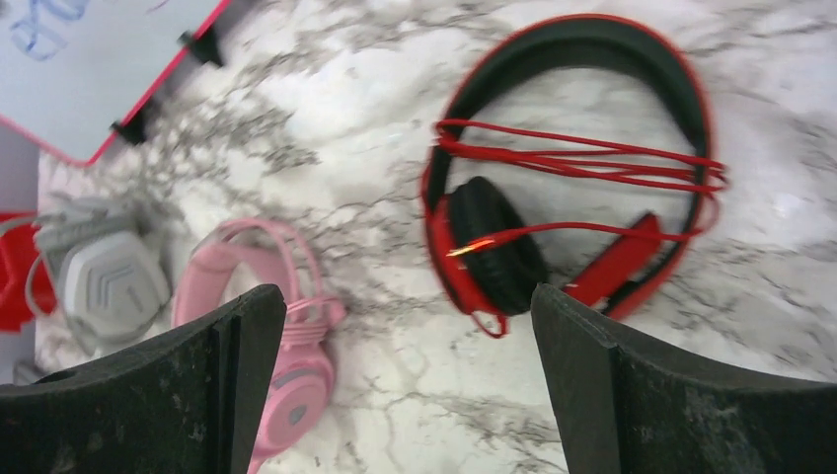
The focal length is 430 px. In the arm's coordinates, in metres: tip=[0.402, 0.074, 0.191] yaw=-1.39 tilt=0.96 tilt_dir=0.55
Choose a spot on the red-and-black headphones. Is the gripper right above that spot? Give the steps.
Red-and-black headphones: at (490, 264)
Spot straight below the gripper: (490, 274)
Error right in the image ≈ 0.000 m
Error up in the image ≈ 0.005 m
Image right, in the arm's axes = (cos(yaw), sin(yaw)) = (cos(-1.39), sin(-1.39)) = (0.180, -0.984)
Image up, in the arm's axes = (-sin(yaw), cos(yaw)) = (0.984, 0.180)
Move = error right * image right + error up * image up = 0.000 * (0.180, -0.984) + 0.005 * (0.984, 0.180) = (0.005, 0.001) m
Goal = tip + move = (0.402, 0.074) + (0.005, 0.001) = (0.407, 0.075) m
Distance to move = sqrt(0.005^2 + 0.001^2) = 0.005 m
Lined up (within 0.02 m)? 0.005 < 0.02, so yes
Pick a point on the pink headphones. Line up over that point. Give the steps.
Pink headphones: at (303, 370)
Spot straight below the gripper: (490, 274)
Error right in the image ≈ -0.169 m
Error up in the image ≈ -0.085 m
Image right, in the arm's axes = (cos(yaw), sin(yaw)) = (cos(-1.39), sin(-1.39)) = (0.180, -0.984)
Image up, in the arm's axes = (-sin(yaw), cos(yaw)) = (0.984, 0.180)
Move = error right * image right + error up * image up = -0.169 * (0.180, -0.984) + (-0.085) * (0.984, 0.180) = (-0.114, 0.151) m
Goal = tip + move = (0.402, 0.074) + (-0.114, 0.151) = (0.288, 0.225) m
Distance to move = sqrt((-0.114)^2 + 0.151^2) = 0.189 m
Lined up before moving (within 0.02 m)? 0.189 >= 0.02, so no
